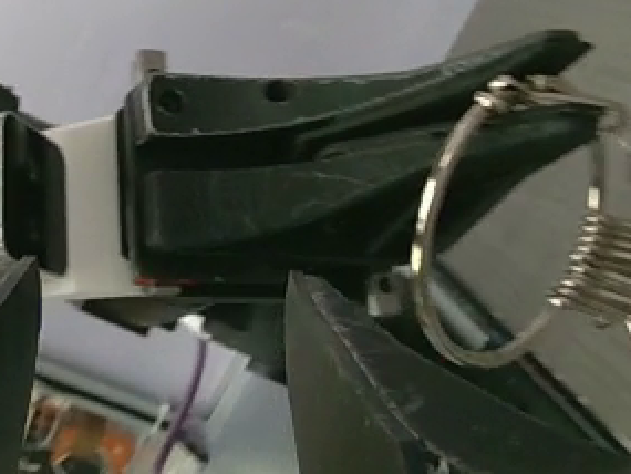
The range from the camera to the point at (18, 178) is 22.1 centimeters.
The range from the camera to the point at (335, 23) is 80.1 centimeters.
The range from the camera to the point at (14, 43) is 73.4 centimeters.
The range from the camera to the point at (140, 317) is 27.7 centimeters.
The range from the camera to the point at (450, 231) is 25.4 centimeters.
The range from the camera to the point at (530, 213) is 56.5 centimeters.
